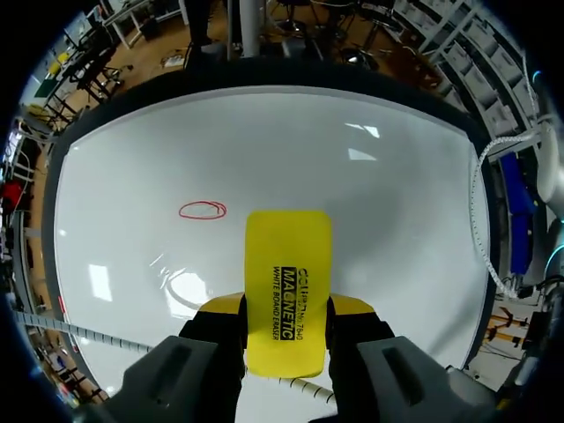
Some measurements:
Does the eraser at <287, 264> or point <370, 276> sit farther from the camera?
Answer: point <370, 276>
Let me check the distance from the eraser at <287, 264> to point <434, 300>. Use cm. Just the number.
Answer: 24.3
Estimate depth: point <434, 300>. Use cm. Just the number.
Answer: 17.7
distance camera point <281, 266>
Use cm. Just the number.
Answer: 9.1
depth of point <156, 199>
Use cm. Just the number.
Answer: 16.6
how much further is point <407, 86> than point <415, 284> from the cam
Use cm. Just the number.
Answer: 4.0
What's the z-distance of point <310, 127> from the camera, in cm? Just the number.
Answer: 18.9
